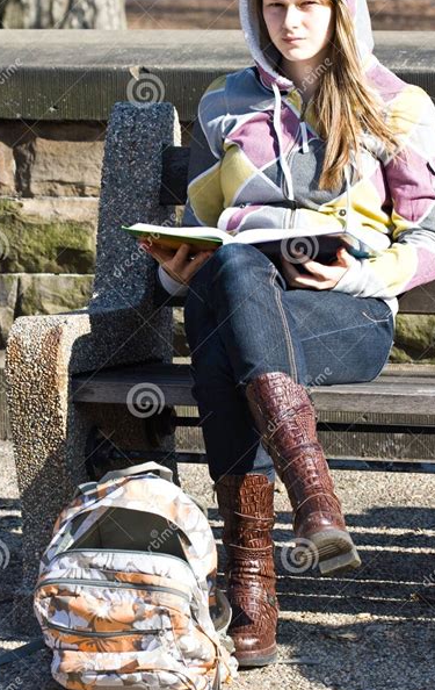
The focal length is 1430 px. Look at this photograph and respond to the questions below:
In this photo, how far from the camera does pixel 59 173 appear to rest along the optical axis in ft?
15.8

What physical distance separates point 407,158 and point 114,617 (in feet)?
4.29

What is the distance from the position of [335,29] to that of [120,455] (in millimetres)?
1162

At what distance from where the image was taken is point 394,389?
328cm

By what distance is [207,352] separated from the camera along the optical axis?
3.17m

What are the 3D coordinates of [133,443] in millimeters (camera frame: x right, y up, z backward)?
(-223, -262, -3831)

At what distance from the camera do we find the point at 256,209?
3.44 m

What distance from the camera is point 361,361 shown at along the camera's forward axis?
3.35m

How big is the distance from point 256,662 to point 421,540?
44.7 inches

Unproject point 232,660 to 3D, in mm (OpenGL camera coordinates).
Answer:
(32, -673, -3067)

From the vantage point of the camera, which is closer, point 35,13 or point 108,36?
point 108,36

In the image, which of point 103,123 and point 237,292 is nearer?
point 237,292

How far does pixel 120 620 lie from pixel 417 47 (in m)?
2.63

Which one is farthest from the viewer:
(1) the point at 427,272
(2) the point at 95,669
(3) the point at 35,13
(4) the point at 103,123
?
(3) the point at 35,13

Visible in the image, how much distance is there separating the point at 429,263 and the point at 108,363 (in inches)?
33.5

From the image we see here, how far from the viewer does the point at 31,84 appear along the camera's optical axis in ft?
15.4

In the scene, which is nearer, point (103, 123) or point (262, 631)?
point (262, 631)

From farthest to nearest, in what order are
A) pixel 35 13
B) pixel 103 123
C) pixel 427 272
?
pixel 35 13 → pixel 103 123 → pixel 427 272

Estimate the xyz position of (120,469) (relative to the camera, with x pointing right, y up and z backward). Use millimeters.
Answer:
(-227, -291, -3343)

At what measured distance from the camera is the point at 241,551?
312 cm

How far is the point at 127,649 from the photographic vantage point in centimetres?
288

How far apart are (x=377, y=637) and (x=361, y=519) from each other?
0.97 meters

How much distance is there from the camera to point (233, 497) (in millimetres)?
3141
